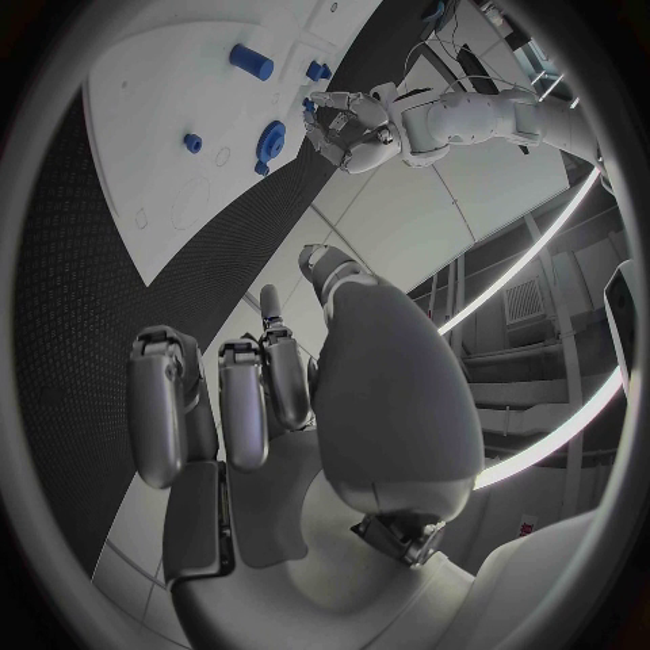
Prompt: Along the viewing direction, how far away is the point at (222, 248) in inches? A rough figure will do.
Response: 14

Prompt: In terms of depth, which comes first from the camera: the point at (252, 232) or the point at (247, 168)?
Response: point at (247, 168)

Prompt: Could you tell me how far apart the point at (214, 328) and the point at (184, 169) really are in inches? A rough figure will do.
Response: 24

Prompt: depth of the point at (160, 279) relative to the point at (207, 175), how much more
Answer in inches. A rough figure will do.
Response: 1

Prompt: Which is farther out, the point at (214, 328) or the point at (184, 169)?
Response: point at (214, 328)

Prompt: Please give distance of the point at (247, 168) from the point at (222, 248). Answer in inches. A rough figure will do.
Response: 7

